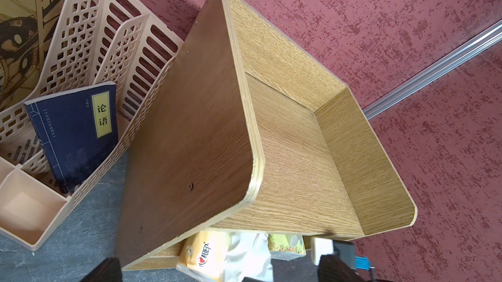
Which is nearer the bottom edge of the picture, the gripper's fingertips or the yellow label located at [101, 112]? The gripper's fingertips are closer to the bottom edge than the yellow label located at [101, 112].
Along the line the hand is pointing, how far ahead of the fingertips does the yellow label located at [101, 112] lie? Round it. Approx. 31 centimetres.
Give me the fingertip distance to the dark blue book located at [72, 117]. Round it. Around 36 centimetres to the dark blue book located at [72, 117].
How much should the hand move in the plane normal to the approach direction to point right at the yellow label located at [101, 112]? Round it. Aligning the claw with the yellow label located at [101, 112] in the gripper frame takes 22 centimetres left and 3 centimetres down.
